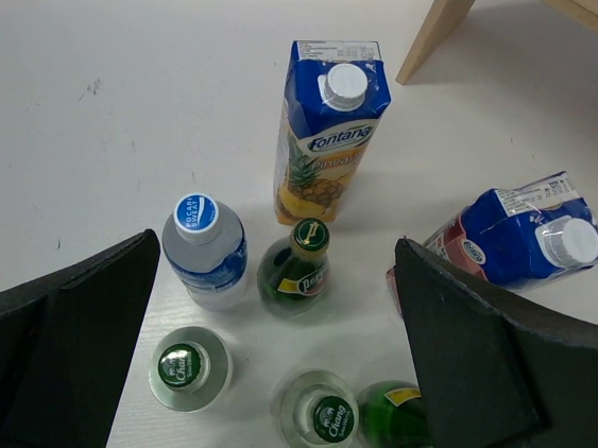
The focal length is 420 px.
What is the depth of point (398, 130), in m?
0.567
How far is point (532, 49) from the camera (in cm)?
66.0
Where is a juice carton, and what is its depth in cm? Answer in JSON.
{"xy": [337, 97], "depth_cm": 28.7}
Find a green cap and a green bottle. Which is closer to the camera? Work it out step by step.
Green cap: at (331, 416), depth ≈ 26.3 cm
Green bottle: at (294, 266), depth ≈ 33.0 cm
Depths: 26.3 < 33.0
Closer: green cap
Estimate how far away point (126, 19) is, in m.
0.595
